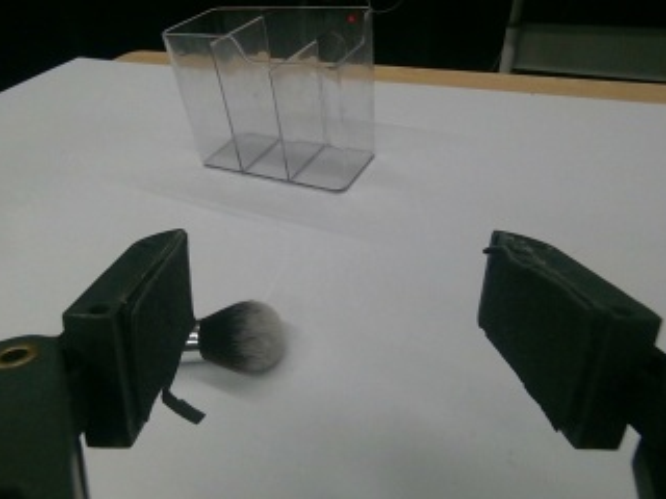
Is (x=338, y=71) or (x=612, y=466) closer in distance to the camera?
(x=612, y=466)

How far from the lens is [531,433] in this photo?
175mm

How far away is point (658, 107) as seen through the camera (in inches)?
14.06

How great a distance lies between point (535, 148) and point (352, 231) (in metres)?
0.15

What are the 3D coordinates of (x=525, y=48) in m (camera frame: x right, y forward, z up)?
(0.622, 1.507, 0.652)

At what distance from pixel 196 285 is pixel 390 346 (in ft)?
0.37

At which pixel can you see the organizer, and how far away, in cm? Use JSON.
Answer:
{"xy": [284, 92], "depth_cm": 27.0}

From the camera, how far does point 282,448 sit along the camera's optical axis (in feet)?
0.58

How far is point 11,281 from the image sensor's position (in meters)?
0.27

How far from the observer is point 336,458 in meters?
0.17

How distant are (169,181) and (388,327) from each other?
8.40 inches

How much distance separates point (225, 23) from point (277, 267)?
0.629ft

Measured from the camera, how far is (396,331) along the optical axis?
216 mm

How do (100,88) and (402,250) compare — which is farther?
(100,88)

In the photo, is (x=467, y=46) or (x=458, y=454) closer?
(x=458, y=454)

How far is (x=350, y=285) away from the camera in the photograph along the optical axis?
24.1cm

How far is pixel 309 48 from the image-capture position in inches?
12.05

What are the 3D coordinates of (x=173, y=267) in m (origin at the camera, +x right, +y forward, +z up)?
(-0.032, 0.088, -0.004)
